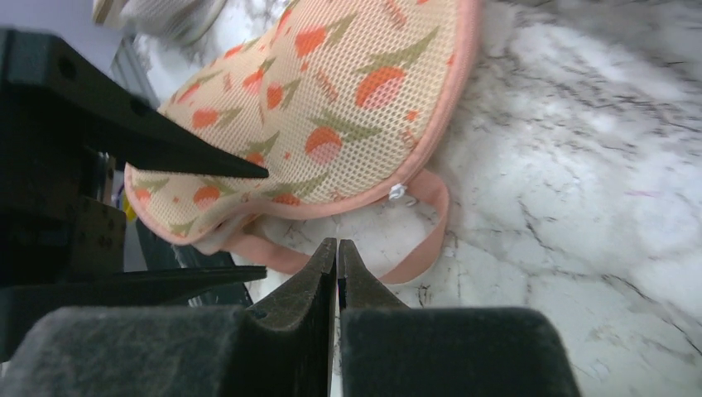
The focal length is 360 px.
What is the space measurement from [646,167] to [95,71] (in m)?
0.227

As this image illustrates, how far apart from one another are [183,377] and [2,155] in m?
0.134

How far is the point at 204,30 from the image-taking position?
1.373ft

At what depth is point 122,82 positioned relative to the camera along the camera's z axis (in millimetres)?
584

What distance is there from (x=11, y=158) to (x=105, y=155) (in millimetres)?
76

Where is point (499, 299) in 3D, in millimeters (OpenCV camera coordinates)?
(73, 49, 178)

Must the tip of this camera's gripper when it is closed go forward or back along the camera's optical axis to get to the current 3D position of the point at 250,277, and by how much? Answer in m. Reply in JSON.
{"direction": "forward", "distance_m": 0.041}

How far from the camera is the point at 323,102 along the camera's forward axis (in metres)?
0.203

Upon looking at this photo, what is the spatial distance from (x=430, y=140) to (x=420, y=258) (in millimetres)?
68

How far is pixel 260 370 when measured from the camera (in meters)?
0.042

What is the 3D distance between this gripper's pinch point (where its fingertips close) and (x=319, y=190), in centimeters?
6.6

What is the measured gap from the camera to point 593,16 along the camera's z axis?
17.1cm

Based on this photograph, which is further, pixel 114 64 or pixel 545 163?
pixel 114 64

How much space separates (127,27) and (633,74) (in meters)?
0.478

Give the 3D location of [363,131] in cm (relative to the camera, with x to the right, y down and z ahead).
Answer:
(0.5, -3.7, 19.0)

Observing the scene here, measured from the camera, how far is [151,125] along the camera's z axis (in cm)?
15.8

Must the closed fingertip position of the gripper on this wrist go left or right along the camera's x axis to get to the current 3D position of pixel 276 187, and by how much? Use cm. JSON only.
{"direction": "left", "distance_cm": 4.1}

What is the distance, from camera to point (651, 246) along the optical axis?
145 millimetres

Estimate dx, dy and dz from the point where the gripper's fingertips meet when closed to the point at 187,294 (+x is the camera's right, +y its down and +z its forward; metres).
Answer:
(-0.070, 0.025, 0.016)

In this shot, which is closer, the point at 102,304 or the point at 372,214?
the point at 102,304

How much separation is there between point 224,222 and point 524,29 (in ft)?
0.735

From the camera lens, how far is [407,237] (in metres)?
0.215

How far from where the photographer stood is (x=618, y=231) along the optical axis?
0.153m

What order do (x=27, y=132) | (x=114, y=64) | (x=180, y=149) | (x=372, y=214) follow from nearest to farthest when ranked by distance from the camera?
(x=27, y=132) < (x=180, y=149) < (x=372, y=214) < (x=114, y=64)

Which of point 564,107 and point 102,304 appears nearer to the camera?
point 102,304

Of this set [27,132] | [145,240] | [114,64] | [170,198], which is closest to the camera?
[27,132]

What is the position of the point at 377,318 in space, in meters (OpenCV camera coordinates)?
(0.002, 0.011, 0.033)
